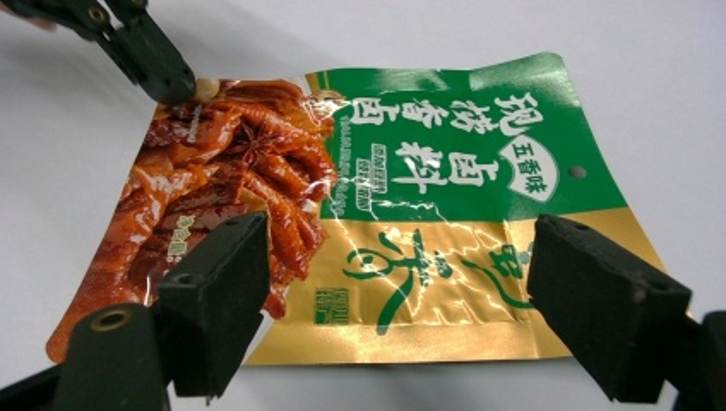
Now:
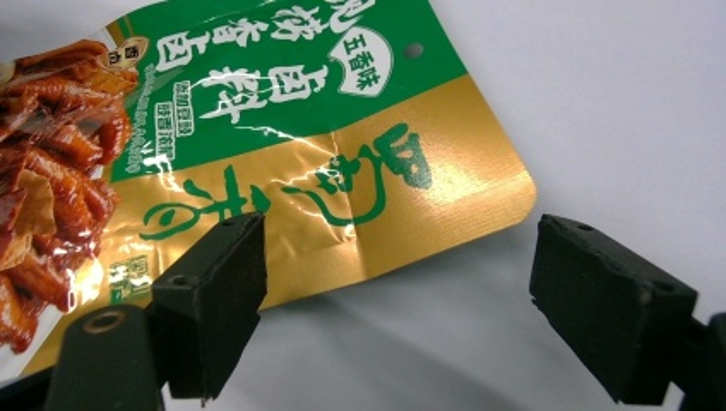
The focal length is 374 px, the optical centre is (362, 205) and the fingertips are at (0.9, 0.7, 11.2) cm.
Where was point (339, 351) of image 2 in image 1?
out of view
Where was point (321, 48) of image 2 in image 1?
[491, 145]
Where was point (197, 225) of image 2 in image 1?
[390, 275]
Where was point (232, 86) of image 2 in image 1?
[419, 160]
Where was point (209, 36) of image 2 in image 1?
[399, 109]
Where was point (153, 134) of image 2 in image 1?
[354, 184]
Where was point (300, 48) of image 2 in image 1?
[474, 140]
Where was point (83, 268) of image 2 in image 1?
[293, 285]
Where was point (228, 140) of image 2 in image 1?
[415, 206]
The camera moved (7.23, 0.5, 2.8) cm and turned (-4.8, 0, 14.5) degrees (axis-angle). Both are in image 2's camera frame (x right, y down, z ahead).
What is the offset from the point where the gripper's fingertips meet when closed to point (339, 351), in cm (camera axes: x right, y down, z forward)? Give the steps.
Match in image 1: out of view, so can't triangulate
Estimated depth: about 11.0 cm
Right of the camera = (x - centre x) * depth / focal length = (339 - 362) * 11.0 / 374 = -0.7 cm
Down from the camera = (y - centre y) * depth / focal length = (351 - 205) * 11.0 / 374 = 4.3 cm
From the fingertips = (right, down, depth) - fingertips = (-0.7, 4.3, 11.0) - (0.9, 0.7, 11.2) = (-1.6, 3.6, -0.2) cm
If I closed now, would that point be between the fingertips? no
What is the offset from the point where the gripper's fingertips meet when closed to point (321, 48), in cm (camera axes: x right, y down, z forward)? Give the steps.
Match in image 1: (491, 145)
Lens distortion: small
With the camera's turn undone = (491, 145) rotated by (4.8, 0, -14.5) degrees = (470, 81)
Shift in x = 470 - 321 = 149 px
Pixels from centre = 470 - 362 = 108 px
Depth = (focal length * move right - pixels from centre * move ahead) / shift = (374 * 7.23 - 108 * 2.8) / 149 = (2704.02 - 302.4) / 149 = 2401.62 / 149 = 16.1 cm
Right of the camera = (x - centre x) * depth / focal length = (321 - 362) * 16.1 / 374 = -1.8 cm
Down from the camera = (y - centre y) * depth / focal length = (48 - 205) * 16.1 / 374 = -6.8 cm
From the fingertips = (right, down, depth) - fingertips = (-1.8, -6.8, 16.1) - (0.9, 0.7, 11.2) = (-2.7, -7.5, 4.9) cm
If I closed now, would that point be between the fingertips? no
